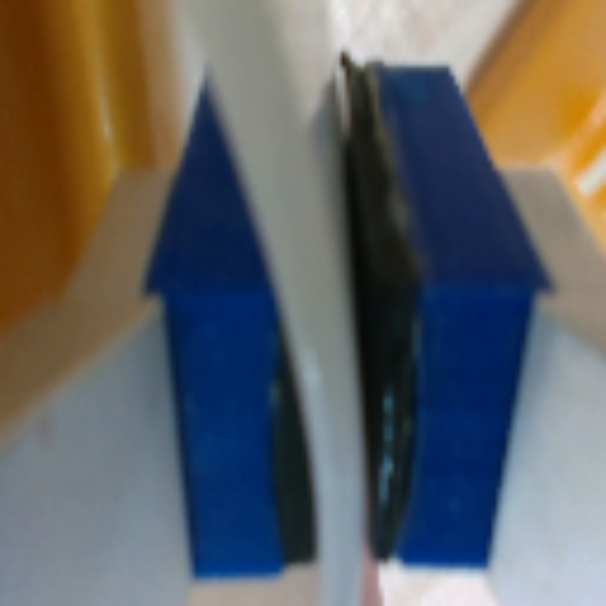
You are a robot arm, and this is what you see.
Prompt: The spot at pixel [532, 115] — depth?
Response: 162 mm

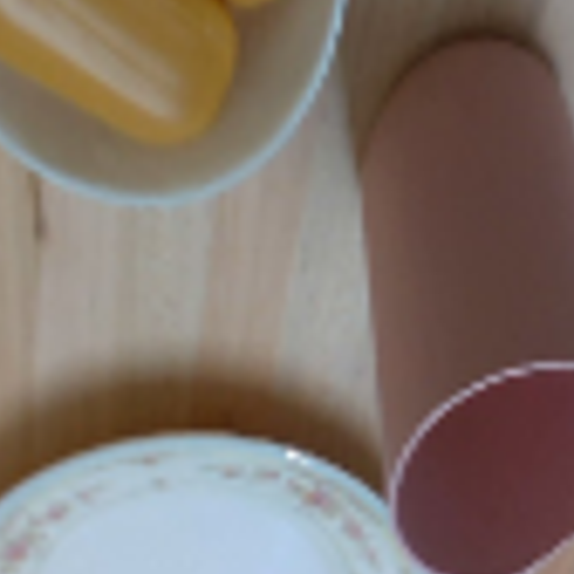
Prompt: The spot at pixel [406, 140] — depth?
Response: 258 mm

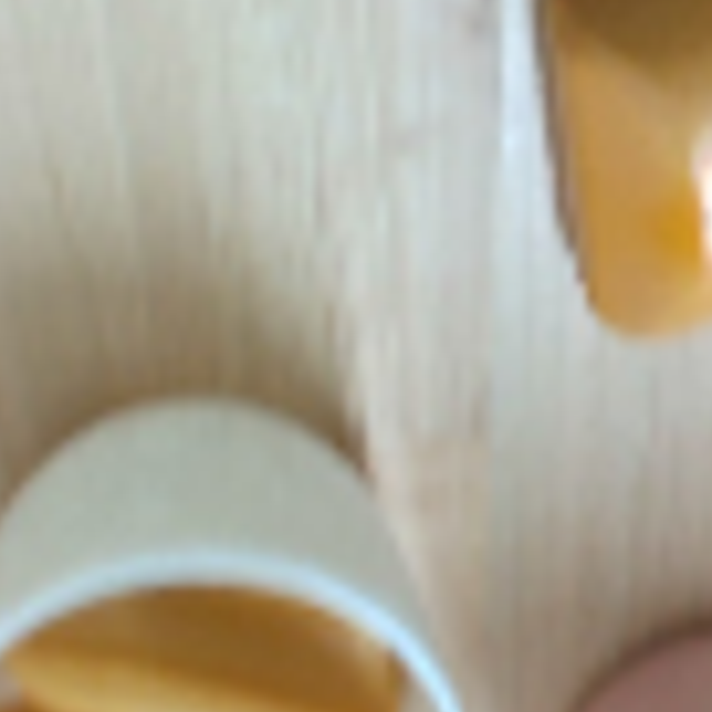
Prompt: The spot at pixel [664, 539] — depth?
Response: 289 mm

